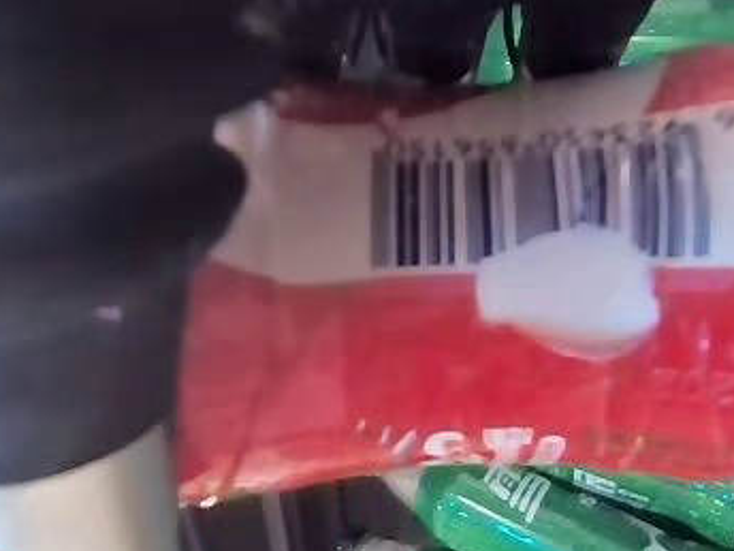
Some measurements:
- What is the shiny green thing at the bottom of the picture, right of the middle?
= A shiny green package with white markings
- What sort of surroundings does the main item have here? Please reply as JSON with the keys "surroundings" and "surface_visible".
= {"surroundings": "close-up among other shiny packaged items and dark shapes", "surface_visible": "not clearly"}
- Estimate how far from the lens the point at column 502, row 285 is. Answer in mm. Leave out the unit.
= 84
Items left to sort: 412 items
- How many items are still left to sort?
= 412 items
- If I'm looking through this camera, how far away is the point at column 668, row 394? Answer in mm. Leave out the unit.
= 85
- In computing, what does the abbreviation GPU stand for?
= Graphics processing unit
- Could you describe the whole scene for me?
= A blurry close-up shows a red and white package with a barcode, with a white blob in front of it. A large dark shape fills the left side, and shiny green items with white markings show below the package. More dark shapes and some green can be seen along the top.
